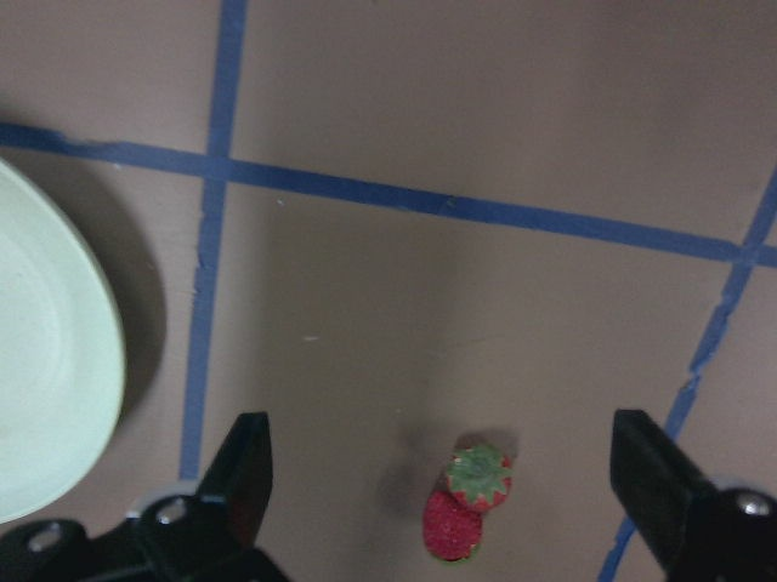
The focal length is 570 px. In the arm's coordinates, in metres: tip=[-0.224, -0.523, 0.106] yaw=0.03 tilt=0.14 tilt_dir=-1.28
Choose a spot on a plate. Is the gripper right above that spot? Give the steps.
Plate: pixel (61, 327)
Going straight down, the gripper lands at: (419, 296)
Gap right in the picture ~ -0.160 m
Gap up in the picture ~ -0.007 m
Picture right, in the arm's axes = (cos(yaw), sin(yaw)) = (cos(0.03), sin(0.03)) = (1.000, 0.030)
Picture up, in the arm's axes = (-sin(yaw), cos(yaw)) = (-0.030, 1.000)
Move = gap right * picture right + gap up * picture up = -0.160 * (1.000, 0.030) + (-0.007) * (-0.030, 1.000) = (-0.160, -0.012) m
Goal = tip + move = (-0.224, -0.523) + (-0.160, -0.012) = (-0.384, -0.535) m
Distance to move = sqrt((-0.160)**2 + (-0.012)**2) = 0.160 m
Lined up (within 0.02 m)? 0.160 >= 0.02, so no
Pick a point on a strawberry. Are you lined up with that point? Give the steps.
Strawberry: pixel (478, 472)
Going straight down, the gripper lands at: (419, 296)
Gap right in the picture ~ 0.027 m
Gap up in the picture ~ -0.083 m
Picture right, in the arm's axes = (cos(yaw), sin(yaw)) = (cos(0.03), sin(0.03)) = (1.000, 0.030)
Picture up, in the arm's axes = (-sin(yaw), cos(yaw)) = (-0.030, 1.000)
Move = gap right * picture right + gap up * picture up = 0.027 * (1.000, 0.030) + (-0.083) * (-0.030, 1.000) = (0.029, -0.082) m
Goal = tip + move = (-0.224, -0.523) + (0.029, -0.082) = (-0.195, -0.605) m
Distance to move = sqrt(0.029**2 + (-0.082)**2) = 0.087 m
Lined up (within 0.02 m)? 0.087 >= 0.02, so no
